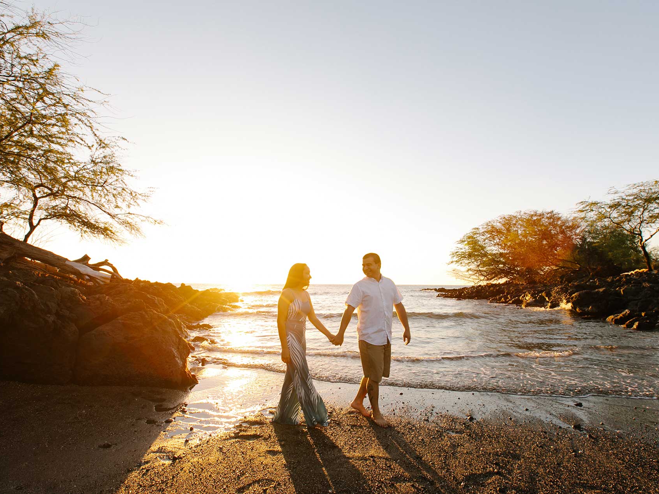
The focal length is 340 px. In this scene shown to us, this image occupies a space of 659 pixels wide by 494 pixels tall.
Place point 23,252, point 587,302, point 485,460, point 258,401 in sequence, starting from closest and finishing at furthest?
point 485,460, point 258,401, point 23,252, point 587,302

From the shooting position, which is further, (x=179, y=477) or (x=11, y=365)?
(x=11, y=365)

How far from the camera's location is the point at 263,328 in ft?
48.8

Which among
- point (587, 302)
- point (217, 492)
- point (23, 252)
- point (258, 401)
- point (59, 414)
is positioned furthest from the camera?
point (587, 302)

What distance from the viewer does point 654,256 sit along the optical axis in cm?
3134

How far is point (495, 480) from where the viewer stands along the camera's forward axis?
293 cm

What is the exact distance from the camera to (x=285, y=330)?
166 inches

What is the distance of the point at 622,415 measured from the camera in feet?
14.9

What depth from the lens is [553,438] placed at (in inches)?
150

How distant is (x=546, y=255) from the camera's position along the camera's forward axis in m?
36.5

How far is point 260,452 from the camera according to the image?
3.47 m

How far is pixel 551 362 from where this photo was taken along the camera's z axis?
787cm

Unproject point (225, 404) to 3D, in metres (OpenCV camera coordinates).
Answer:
(-1.52, 2.33, 4.99)

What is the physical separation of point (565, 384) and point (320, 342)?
6587mm

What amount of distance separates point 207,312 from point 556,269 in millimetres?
35259

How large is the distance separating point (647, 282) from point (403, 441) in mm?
21655

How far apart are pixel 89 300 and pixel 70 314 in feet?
1.95

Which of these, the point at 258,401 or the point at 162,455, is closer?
the point at 162,455

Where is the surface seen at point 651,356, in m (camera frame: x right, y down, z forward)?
(7.93, 2.72, 8.16)

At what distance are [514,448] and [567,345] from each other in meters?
8.52

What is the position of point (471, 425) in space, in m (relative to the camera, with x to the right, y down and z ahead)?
(1.80, 2.26, 4.24)

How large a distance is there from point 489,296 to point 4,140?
141ft

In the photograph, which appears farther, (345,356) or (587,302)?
(587,302)
